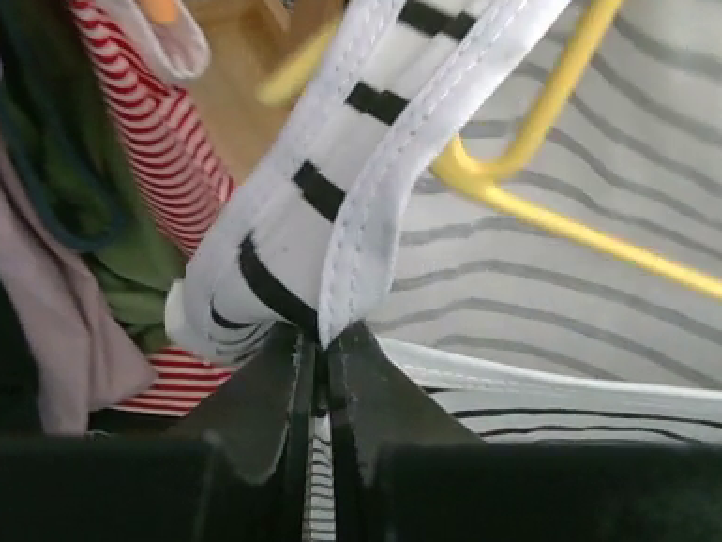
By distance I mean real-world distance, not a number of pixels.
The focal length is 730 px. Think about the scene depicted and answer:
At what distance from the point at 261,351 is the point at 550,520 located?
7.8 cm

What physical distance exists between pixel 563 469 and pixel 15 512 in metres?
0.025

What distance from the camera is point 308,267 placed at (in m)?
0.119

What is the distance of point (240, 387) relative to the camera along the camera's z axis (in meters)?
0.096

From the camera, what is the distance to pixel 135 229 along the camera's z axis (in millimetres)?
447

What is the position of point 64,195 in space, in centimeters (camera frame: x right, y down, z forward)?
(-16.8, -4.3, 40.6)

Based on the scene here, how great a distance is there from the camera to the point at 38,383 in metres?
0.482

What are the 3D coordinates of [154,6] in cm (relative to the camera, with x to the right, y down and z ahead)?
(-6.7, -8.6, 23.1)

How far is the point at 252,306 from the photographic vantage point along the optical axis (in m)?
0.128

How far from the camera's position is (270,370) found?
10.3cm

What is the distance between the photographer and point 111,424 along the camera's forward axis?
548 mm

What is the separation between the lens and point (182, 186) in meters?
0.389

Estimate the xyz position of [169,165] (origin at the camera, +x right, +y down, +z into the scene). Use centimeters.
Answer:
(-9.9, -5.4, 37.1)

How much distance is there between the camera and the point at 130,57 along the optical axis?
0.984ft
